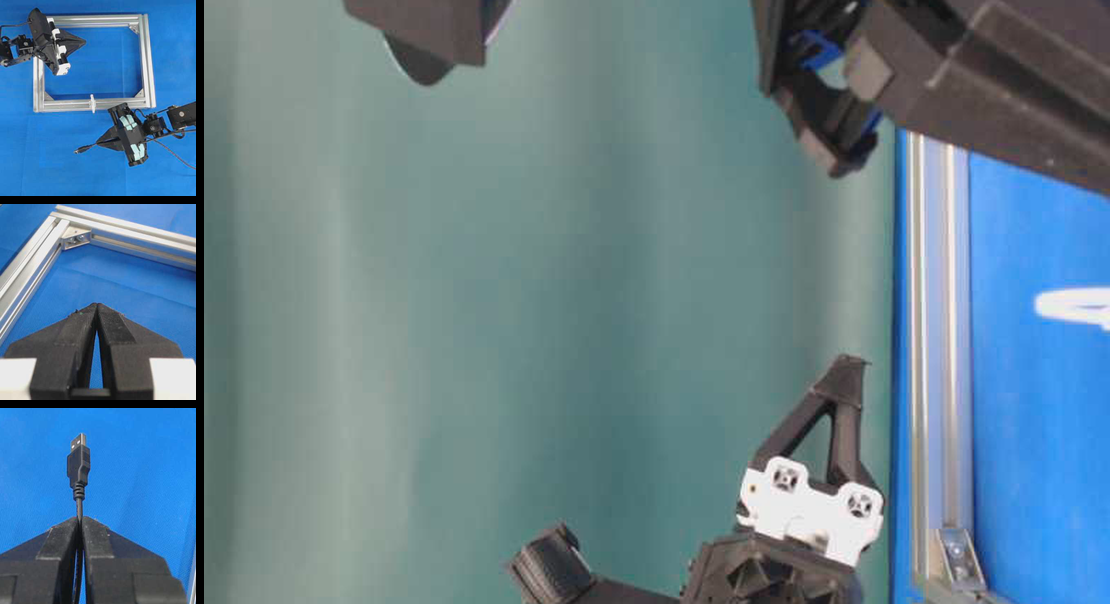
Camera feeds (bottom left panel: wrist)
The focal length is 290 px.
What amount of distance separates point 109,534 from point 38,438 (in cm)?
20.1

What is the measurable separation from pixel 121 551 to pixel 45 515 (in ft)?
0.527

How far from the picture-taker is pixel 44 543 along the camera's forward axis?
0.364 feet

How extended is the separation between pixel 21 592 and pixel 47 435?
24.0 centimetres

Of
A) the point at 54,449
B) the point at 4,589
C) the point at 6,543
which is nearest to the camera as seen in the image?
the point at 4,589

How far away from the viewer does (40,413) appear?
0.312 m

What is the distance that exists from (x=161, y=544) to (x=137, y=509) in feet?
0.122

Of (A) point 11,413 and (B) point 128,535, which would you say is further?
(A) point 11,413

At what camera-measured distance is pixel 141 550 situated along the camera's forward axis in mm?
104

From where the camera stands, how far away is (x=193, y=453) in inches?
11.87

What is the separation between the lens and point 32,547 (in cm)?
10.6

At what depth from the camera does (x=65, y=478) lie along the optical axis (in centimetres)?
27.3

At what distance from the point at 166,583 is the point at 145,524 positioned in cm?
17.9

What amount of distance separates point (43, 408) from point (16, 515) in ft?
0.432

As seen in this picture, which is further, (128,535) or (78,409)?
(78,409)

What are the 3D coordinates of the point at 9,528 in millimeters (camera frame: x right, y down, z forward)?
(-75, 19, 244)

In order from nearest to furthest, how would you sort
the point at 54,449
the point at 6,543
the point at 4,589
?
the point at 4,589 < the point at 6,543 < the point at 54,449

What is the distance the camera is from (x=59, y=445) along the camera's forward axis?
29.1 centimetres

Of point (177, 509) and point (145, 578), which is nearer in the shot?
point (145, 578)

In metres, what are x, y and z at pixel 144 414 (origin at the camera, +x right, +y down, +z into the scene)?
(0.050, -0.099, 0.322)

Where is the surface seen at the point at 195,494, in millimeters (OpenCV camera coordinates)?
(91, -11, 279)

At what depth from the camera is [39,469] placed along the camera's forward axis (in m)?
0.275

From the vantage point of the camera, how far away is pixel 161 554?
9.73 inches
